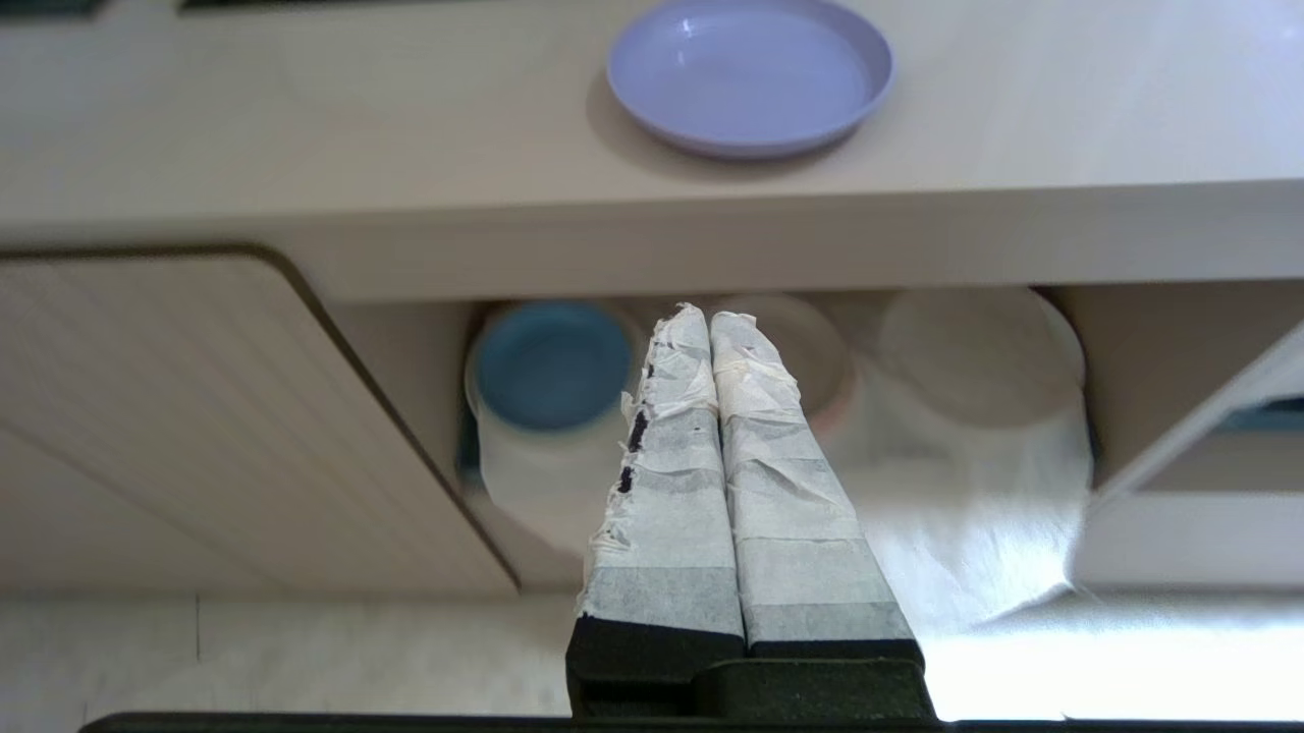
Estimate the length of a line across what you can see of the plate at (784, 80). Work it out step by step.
Physical span: about 19.6 cm
Edge pixels: (607, 80), (891, 80)
Span in the image = 891 - 607 = 284 px
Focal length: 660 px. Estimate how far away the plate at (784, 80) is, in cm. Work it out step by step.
Depth = focal length * physical span / span in the image = 660 * 19.6 / 284 = 45.5 cm
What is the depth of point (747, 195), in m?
0.42
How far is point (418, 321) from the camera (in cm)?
71.5
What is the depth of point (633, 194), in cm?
42.3
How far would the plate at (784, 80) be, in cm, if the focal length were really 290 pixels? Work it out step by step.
Depth = focal length * physical span / span in the image = 290 * 19.6 / 284 = 20.0 cm
